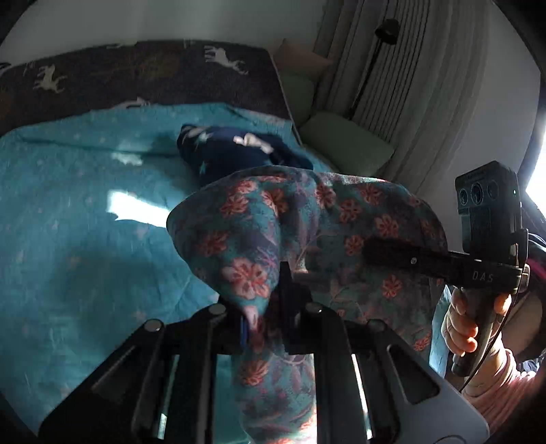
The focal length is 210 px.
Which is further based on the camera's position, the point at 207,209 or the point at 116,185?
the point at 116,185

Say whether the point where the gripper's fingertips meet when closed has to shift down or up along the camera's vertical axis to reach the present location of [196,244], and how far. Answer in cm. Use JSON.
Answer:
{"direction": "up", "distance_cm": 2.0}

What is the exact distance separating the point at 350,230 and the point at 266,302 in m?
0.077

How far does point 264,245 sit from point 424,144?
1171 mm

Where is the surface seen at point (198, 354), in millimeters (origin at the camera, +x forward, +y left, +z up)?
(53, 21, -43)

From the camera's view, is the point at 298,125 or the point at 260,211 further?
the point at 298,125

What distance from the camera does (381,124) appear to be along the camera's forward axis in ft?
3.295

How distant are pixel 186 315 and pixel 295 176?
0.189 metres

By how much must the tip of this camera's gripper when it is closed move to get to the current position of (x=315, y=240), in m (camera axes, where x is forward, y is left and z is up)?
(0.008, -0.034, 0.019)

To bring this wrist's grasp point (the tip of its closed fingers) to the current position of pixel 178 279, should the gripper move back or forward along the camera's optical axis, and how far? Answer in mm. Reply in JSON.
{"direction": "forward", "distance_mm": 113}

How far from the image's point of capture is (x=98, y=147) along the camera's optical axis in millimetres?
476

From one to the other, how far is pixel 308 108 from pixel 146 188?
1.231m

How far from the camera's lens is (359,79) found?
3.375ft

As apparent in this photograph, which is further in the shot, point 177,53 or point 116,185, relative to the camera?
point 177,53

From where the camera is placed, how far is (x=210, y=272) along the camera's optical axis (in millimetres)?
97

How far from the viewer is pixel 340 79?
3.691ft

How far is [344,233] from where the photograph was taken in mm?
134

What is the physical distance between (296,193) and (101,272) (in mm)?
262

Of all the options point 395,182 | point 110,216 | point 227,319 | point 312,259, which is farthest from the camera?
point 395,182

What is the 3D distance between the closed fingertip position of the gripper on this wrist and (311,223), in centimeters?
4.3

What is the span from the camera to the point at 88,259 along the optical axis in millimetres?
215

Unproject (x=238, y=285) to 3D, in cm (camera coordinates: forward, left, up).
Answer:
(8.9, 1.1, -3.0)

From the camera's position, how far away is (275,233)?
0.116 meters

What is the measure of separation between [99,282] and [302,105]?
4.480 ft

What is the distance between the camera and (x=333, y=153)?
1044mm

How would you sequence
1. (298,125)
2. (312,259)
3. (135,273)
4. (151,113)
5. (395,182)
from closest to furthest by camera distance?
(312,259) → (135,273) → (151,113) → (395,182) → (298,125)

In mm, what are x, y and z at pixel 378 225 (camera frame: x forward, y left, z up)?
(134, -81, -6)
